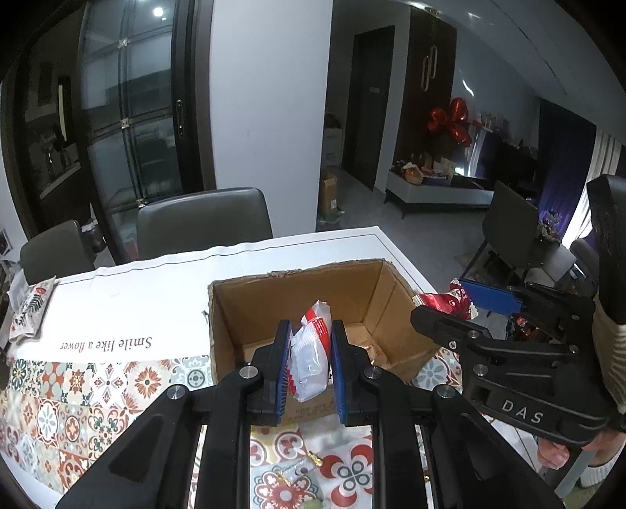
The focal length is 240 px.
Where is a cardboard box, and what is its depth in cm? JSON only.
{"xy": [327, 204], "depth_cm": 148.9}
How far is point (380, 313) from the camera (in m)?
0.35
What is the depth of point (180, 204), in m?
0.54
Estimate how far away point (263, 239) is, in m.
0.62
